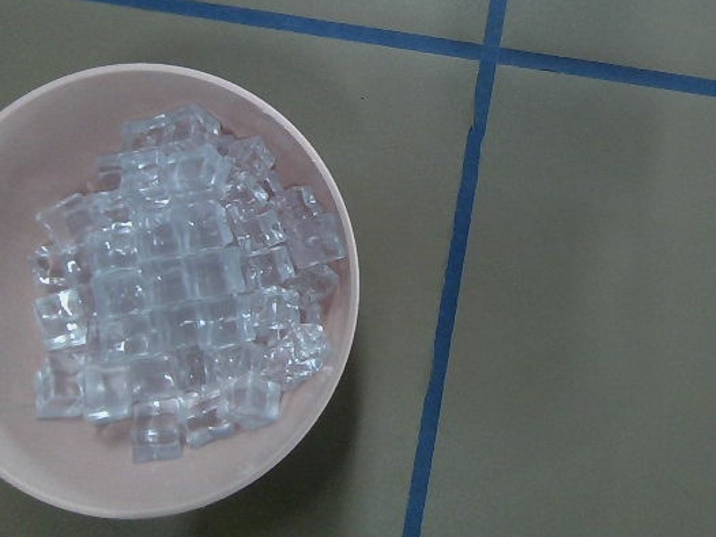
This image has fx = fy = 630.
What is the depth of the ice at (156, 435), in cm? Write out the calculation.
True size ~ 3.0 cm
Opposite edges: (153, 399), (158, 459)
Size in the image = sqrt((158 - 153)**2 + (459 - 399)**2) = 60 px
Distance = focal length * true size / size in the image = 630 * 3.0 / 60 = 31.5 cm
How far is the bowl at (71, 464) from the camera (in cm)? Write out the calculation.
True size ~ 19.6 cm
Opposite edges: (179, 68), (179, 511)
Size in the image = 511 - 68 = 443 px
Distance = focal length * true size / size in the image = 630 * 19.6 / 443 = 27.9 cm
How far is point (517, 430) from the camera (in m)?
0.369
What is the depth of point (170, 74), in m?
0.285
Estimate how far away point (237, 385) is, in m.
0.322
